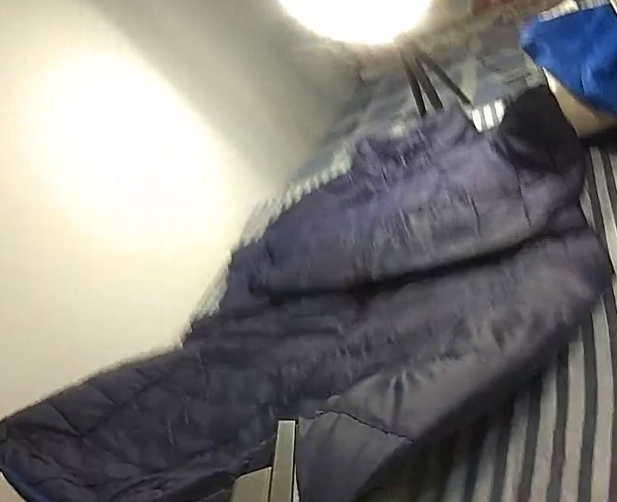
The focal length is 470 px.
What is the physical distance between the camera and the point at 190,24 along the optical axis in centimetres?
95.7

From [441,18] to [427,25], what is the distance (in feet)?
0.15

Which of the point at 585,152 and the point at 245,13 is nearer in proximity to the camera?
the point at 585,152

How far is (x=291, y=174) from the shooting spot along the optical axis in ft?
3.62

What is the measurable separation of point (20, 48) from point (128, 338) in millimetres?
547

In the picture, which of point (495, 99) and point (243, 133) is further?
point (243, 133)

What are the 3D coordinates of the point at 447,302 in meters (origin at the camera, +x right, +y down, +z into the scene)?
(0.122, 0.044, 0.398)

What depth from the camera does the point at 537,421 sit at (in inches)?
11.03

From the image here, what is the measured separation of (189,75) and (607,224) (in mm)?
838

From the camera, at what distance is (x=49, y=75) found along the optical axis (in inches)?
26.99

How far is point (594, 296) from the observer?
1.038 ft

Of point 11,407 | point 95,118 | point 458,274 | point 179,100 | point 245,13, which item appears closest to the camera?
point 458,274

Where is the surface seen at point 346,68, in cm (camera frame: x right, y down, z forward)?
(11.9, -57.2, 138.3)

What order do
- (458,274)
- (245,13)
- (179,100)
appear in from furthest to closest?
(245,13) → (179,100) → (458,274)

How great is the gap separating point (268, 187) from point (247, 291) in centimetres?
44.3

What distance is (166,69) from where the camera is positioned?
88.6 centimetres

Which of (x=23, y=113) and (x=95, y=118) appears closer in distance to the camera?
(x=23, y=113)

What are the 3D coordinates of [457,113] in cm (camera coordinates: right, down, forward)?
(22.6, -21.5, 67.1)

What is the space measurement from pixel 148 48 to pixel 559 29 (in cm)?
75.0

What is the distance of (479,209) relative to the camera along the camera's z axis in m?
0.46

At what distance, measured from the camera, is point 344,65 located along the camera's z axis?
137.6 centimetres

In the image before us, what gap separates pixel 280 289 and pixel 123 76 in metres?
0.55

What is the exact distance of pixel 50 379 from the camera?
595 millimetres
